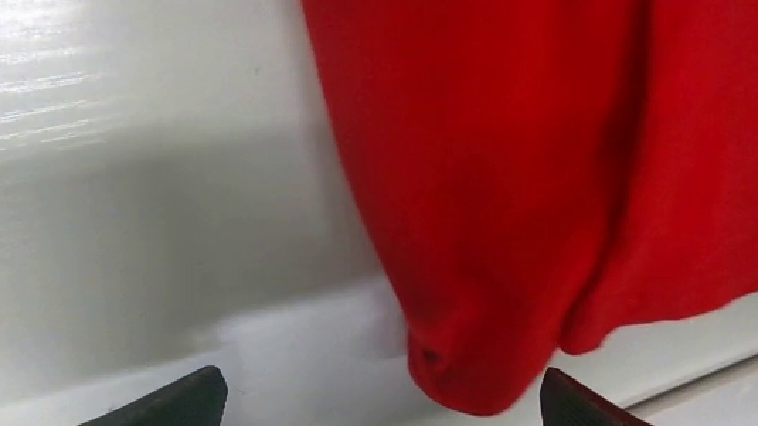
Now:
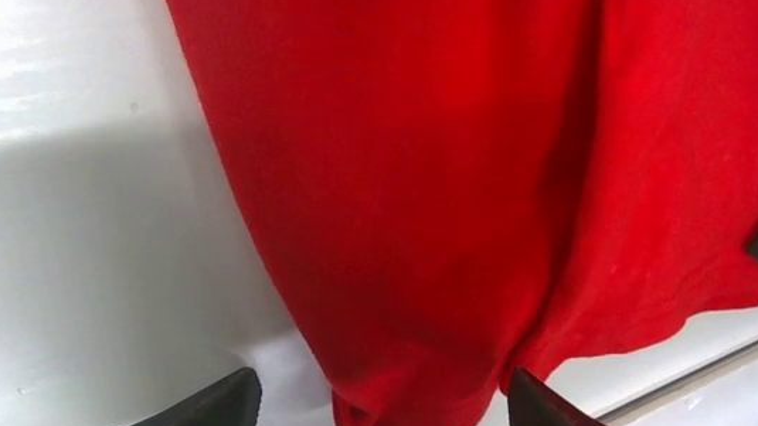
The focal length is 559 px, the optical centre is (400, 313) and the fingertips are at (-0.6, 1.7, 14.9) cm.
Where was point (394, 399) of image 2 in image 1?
[463, 347]
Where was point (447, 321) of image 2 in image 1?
[511, 275]
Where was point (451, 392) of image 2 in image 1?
[516, 340]
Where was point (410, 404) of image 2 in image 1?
[478, 350]
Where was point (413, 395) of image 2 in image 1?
[481, 342]
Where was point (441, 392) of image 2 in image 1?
[507, 341]
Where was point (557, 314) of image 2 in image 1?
[614, 271]
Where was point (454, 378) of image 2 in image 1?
[518, 329]
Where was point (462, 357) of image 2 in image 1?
[524, 309]
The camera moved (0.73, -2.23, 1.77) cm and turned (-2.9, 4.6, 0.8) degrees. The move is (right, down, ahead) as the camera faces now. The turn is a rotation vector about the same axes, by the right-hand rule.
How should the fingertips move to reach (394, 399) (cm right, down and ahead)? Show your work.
In image 1: (463, 347)
Lens distortion: small
Corrected for the turn = (463, 347) rotated by (2.9, -4.6, -0.8) degrees = (418, 318)
Parallax in y = 318 − 399 = -81 px
Pixels from centre = 318 − 313 = 5 px
Depth = (focal length × move down − pixels from centre × move ahead) ÷ parallax = (559 × (-2.23) − 5 × 1.77) ÷ (-81) = (-1246.57 − 8.85) ÷ (-81) = -1255.42 ÷ (-81) = 15.5 cm
Right of the camera = (x − centre x) × depth ÷ focal length = (394 − 400) × 15.5 ÷ 559 = -0.2 cm
Down from the camera = (y − centre y) × depth ÷ focal length = (399 − 313) × 15.5 ÷ 559 = 2.4 cm
From the fingertips = (right, down, depth) − fingertips = (-0.2, 2.4, 15.5) − (-0.6, 1.7, 14.9) = (0.4, 0.7, 0.6) cm
Between the fingers? yes
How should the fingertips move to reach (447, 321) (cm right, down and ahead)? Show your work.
In image 1: (511, 275)
Lens distortion: small
Corrected for the turn = (511, 275) rotated by (2.9, -4.6, -0.8) degrees = (465, 246)
Parallax in y = 246 − 321 = -75 px
Pixels from centre = 246 − 313 = -67 px
Depth = (focal length × move down − pixels from centre × move ahead) ÷ parallax = (559 × (-2.23) − (-67) × 1.77) ÷ (-75) = (-1246.57 − (-118.59)) ÷ (-75) = -1127.98 ÷ (-75) = 15.0 cm
Right of the camera = (x − centre x) × depth ÷ focal length = (447 − 400) × 15.0 ÷ 559 = 1.3 cm
Down from the camera = (y − centre y) × depth ÷ focal length = (321 − 313) × 15.0 ÷ 559 = 0.2 cm
From the fingertips = (right, down, depth) − fingertips = (1.3, 0.2, 15.0) − (-0.6, 1.7, 14.9) = (1.9, -1.5, 0.1) cm
Between the fingers? maybe
